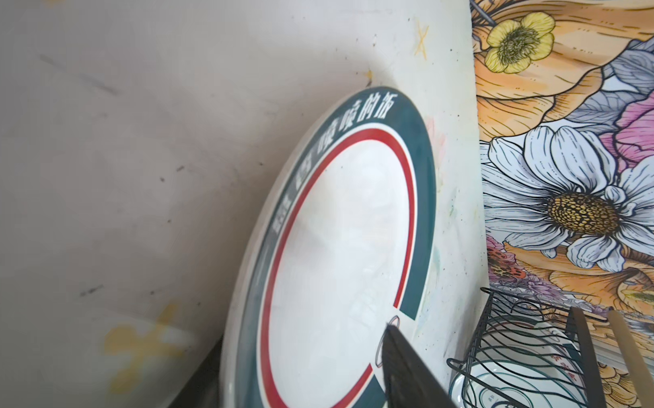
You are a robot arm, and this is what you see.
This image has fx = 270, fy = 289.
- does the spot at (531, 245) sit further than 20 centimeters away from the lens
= yep
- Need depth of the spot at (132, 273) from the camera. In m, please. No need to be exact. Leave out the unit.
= 0.07
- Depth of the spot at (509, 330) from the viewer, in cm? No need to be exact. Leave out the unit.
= 51
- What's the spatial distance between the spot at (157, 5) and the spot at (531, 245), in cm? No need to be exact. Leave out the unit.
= 67
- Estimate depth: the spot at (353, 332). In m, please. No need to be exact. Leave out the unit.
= 0.16
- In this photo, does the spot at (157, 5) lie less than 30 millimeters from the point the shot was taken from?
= nope
